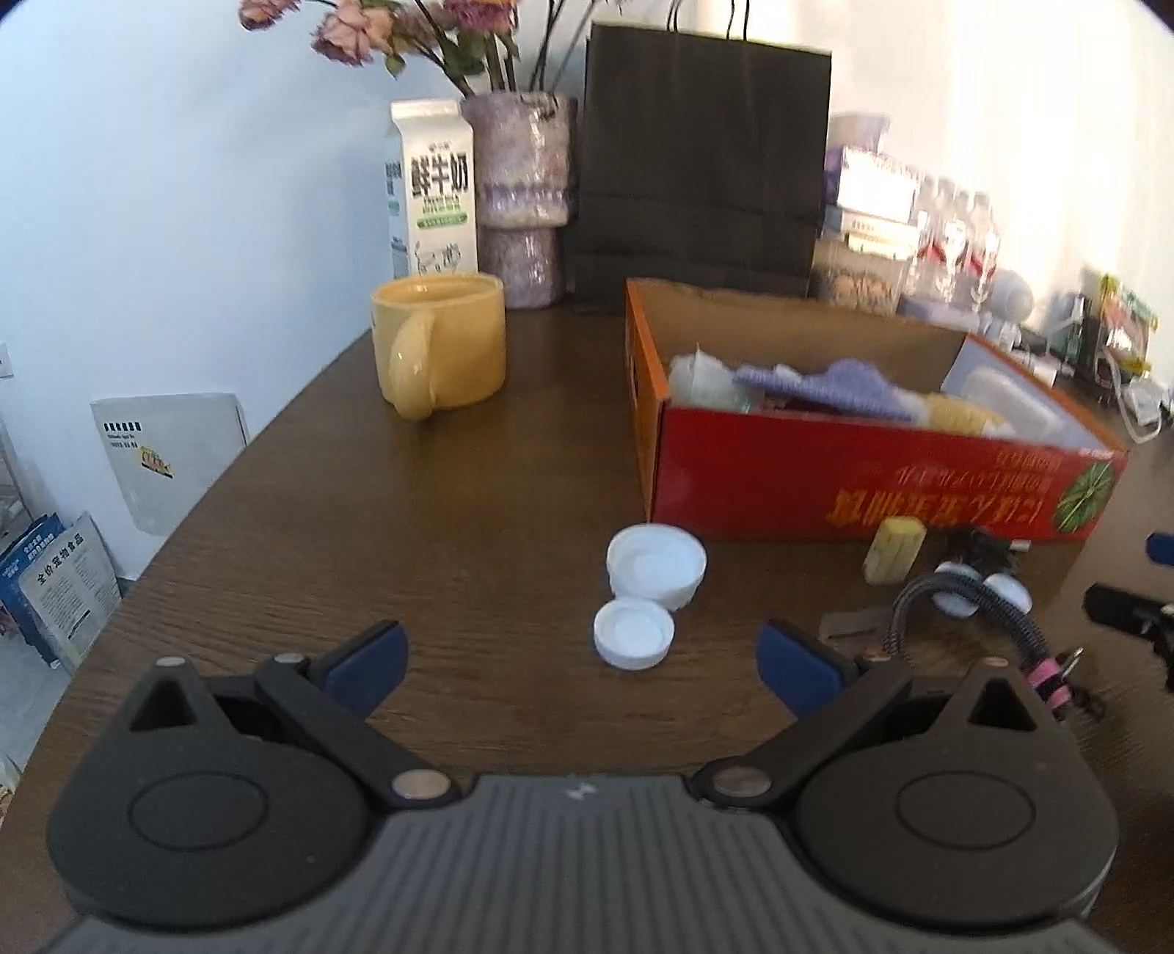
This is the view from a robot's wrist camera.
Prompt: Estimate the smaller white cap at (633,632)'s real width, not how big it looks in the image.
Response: 3.0cm

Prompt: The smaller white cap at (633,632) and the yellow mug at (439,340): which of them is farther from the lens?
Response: the yellow mug

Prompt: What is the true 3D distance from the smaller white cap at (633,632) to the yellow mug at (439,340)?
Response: 23.0cm

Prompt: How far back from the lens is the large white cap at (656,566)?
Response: 22.2cm

